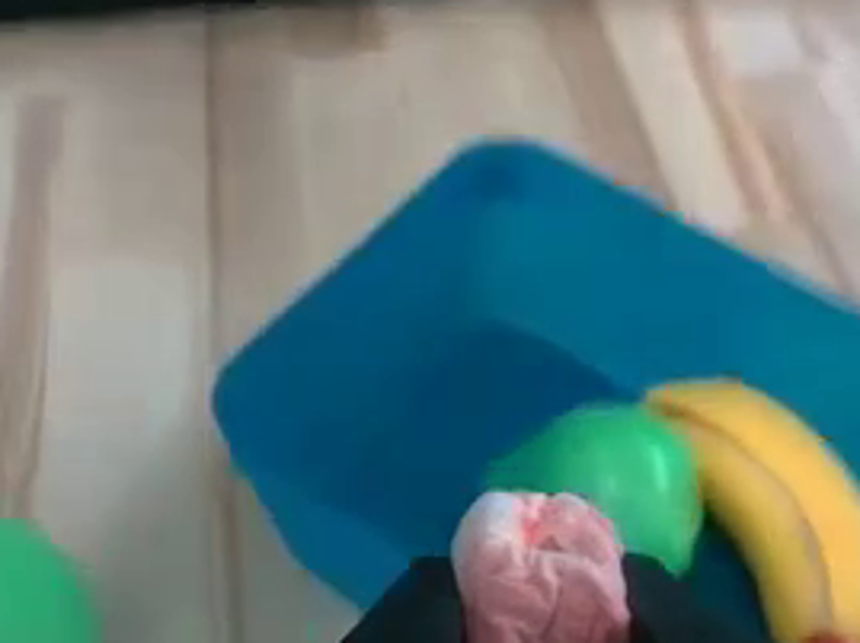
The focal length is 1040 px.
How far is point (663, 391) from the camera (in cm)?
29.5
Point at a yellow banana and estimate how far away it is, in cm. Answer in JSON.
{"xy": [784, 494], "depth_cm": 26.9}
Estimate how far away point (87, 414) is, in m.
0.320
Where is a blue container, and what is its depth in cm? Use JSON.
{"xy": [529, 299], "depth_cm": 32.9}
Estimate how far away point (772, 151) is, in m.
0.396
